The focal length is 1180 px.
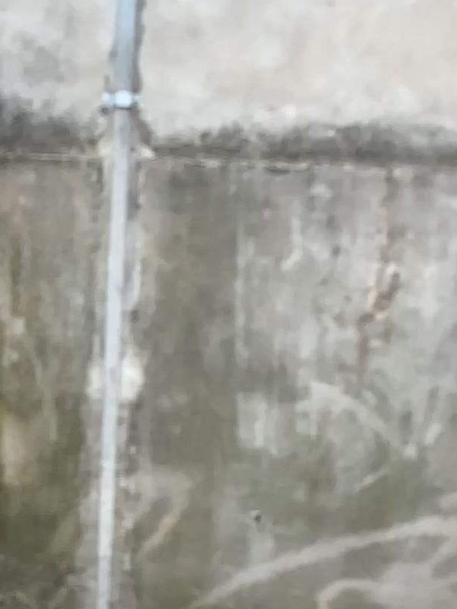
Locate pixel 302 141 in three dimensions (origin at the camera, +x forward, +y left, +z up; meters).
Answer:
(3.04, -0.18, 0.41)

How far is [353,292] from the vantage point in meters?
3.09

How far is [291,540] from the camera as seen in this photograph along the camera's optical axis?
10.2 ft

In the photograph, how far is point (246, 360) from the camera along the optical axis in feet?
9.99

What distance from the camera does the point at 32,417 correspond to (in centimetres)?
293

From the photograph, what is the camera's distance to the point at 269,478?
3086mm

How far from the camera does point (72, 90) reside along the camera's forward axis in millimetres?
2910

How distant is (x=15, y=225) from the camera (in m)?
2.90

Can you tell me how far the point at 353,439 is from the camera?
3131mm

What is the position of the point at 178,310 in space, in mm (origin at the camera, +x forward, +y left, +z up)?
(2994, 125, -14)

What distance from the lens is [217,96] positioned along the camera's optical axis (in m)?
3.00
